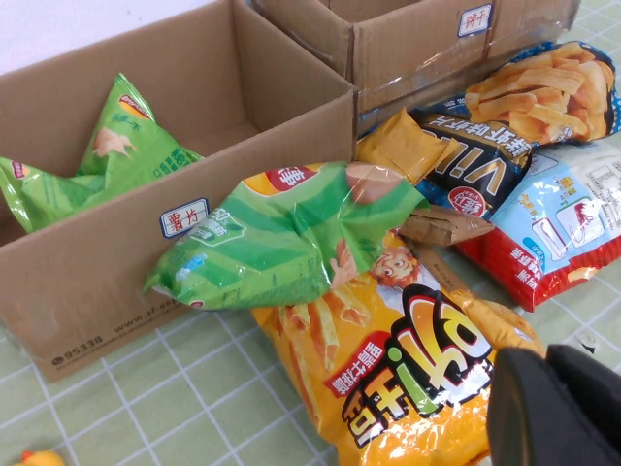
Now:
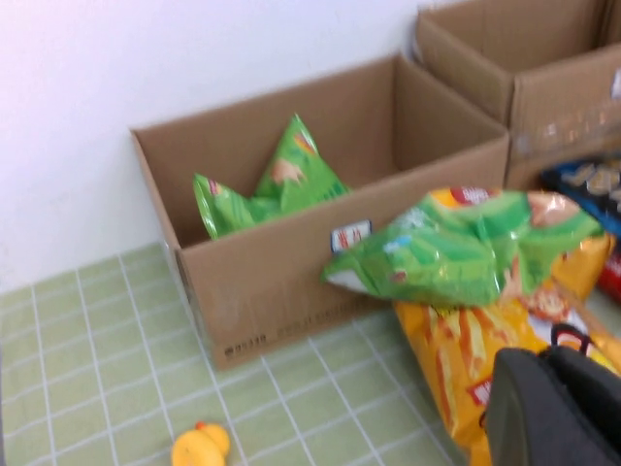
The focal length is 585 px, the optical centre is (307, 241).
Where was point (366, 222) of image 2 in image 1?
[201, 201]
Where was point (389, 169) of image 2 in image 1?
[242, 125]
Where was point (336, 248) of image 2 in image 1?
[169, 233]
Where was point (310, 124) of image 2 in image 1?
[141, 81]
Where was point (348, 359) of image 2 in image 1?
[202, 349]
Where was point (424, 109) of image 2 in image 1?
[267, 58]
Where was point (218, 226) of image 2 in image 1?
[31, 216]
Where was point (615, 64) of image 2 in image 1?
[459, 5]
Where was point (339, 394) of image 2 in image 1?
[191, 391]
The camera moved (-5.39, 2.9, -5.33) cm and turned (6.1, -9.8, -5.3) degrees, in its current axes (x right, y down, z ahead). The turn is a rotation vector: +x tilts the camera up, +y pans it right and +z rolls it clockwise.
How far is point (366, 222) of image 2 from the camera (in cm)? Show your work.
Match in image 1: (201, 201)
Lens distortion: small
Corrected for the turn = (201, 201) rotated by (-6.1, 9.8, 5.3) degrees = (303, 259)
Disparity in x = 303 − 366 = -63 px
Pixels from centre = 303 − 307 = -4 px
Depth = (focal length × move right − pixels from centre × move ahead) / disparity = (585 × (-5.39) − (-4) × (-5.33)) / (-63) = (-3153.15 − 21.32) / (-63) = -3174.47 / (-63) = 50.4 cm
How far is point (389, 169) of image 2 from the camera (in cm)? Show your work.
Match in image 1: (242, 125)
Lens distortion: small
Corrected for the turn = (242, 125) rotated by (-6.1, 9.8, 5.3) degrees = (350, 188)
Disparity in x = 350 − 389 = -39 px
Pixels from centre = 350 − 307 = 43 px
Depth = (focal length × move right − pixels from centre × move ahead) / disparity = (585 × (-5.39) − 43 × (-5.33)) / (-39) = (-3153.15 − (-229.19)) / (-39) = -2923.96 / (-39) = 75.0 cm
